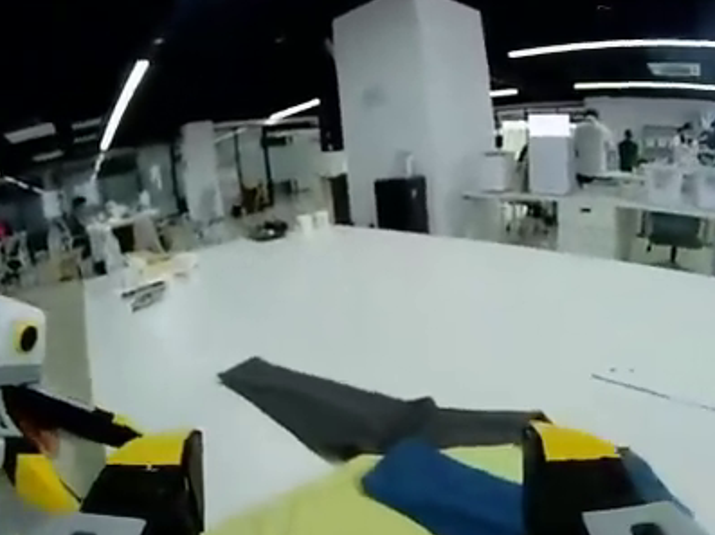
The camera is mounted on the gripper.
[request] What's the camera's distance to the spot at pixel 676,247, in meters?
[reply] Looks like 2.251 meters.
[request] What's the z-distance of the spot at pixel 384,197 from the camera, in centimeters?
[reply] I'd say 289.4 centimeters.
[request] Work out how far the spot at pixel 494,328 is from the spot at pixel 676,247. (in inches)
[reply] Straight line: 110.4 inches.
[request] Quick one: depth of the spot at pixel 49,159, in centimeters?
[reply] 517.9 centimeters, roughly.
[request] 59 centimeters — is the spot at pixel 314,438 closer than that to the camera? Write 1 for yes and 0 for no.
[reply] 1
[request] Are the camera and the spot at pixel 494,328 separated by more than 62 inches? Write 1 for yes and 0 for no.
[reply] 0
